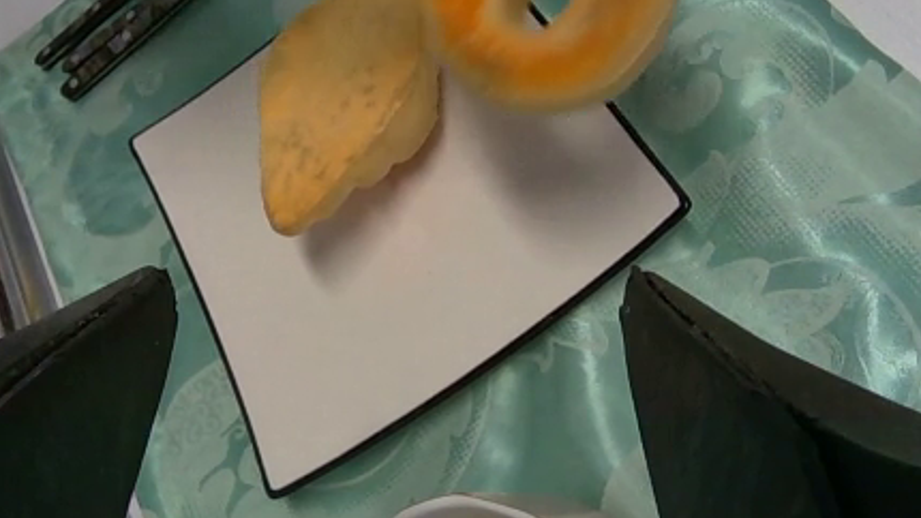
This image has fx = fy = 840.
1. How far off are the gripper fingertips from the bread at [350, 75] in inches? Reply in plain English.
Straight-line range from the fingertips to the bread at [350, 75]: 9 in.
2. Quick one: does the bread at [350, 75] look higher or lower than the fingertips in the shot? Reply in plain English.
The bread at [350, 75] is higher in the shot.
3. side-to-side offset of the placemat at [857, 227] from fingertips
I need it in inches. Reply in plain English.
To be in line with the placemat at [857, 227], the fingertips should slide 6 in right.
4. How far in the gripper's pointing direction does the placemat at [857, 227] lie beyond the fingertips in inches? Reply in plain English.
To be level with the placemat at [857, 227], the gripper must still advance 4 in.
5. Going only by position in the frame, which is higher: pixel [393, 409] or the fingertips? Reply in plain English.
The fingertips are higher in the frame.
